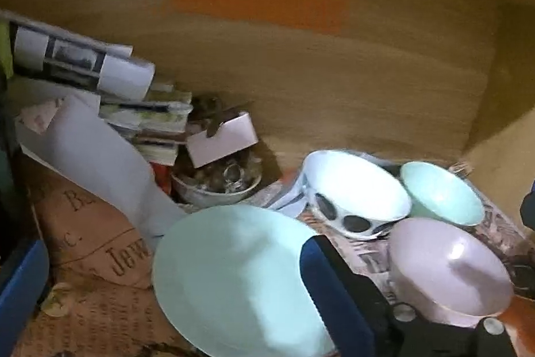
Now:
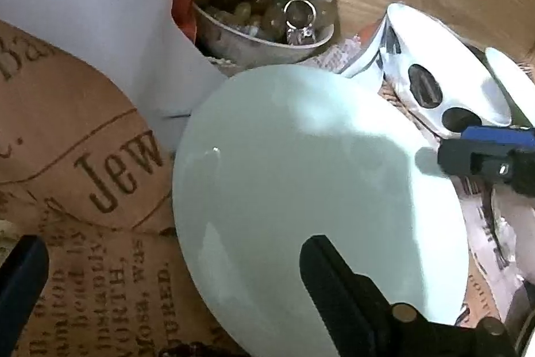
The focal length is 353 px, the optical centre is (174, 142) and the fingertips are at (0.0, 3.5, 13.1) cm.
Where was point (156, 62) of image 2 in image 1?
[147, 206]
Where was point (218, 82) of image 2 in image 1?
[181, 217]
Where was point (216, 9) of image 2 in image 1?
[184, 175]
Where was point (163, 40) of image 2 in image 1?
[150, 195]
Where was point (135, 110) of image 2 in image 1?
[134, 228]
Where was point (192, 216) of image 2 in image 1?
[161, 279]
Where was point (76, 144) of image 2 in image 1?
[106, 242]
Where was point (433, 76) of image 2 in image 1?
[327, 200]
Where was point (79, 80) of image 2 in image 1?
[109, 213]
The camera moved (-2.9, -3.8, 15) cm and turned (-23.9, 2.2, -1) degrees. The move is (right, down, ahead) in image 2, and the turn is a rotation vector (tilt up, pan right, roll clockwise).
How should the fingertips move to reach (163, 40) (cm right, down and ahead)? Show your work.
Same point in image 1: (150, 195)
Lens distortion: small
Corrected for the turn = (150, 195) rotated by (23.9, -2.2, 1) degrees = (136, 44)
Shift in x = 136 - 163 = -27 px
Pixels from centre = 136 - 174 = -38 px
Depth = (focal length * move right - pixels from centre * move ahead) / shift = (353 * (-2.9) - (-38) * 15) / (-27) = (-1023.7 - (-570)) / (-27) = -453.7 / (-27) = 16.8 cm
Right of the camera ~ -0.5 cm
Down from the camera ~ -5.0 cm
From the fingertips = (right, down, depth) - fingertips = (-0.5, -5.0, 16.8) - (0.0, 3.5, 13.1) = (-0.5, -8.5, 3.7) cm
Is that point where the fingertips would close? no
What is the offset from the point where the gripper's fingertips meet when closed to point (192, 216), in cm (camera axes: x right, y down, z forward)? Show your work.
Same point in image 1: (161, 279)
Lens distortion: too large to triangulate
Depth ~ 13.6 cm
Right of the camera = (x - centre x) * depth / focal length = (192 - 174) * 13.6 / 353 = 0.7 cm
Down from the camera = (y - centre y) * depth / focal length = (216 - 142) * 13.6 / 353 = 2.9 cm
From the fingertips = (right, down, depth) - fingertips = (0.7, 2.9, 13.6) - (0.0, 3.5, 13.1) = (0.7, -0.6, 0.5) cm
Is that point where the fingertips would close? maybe
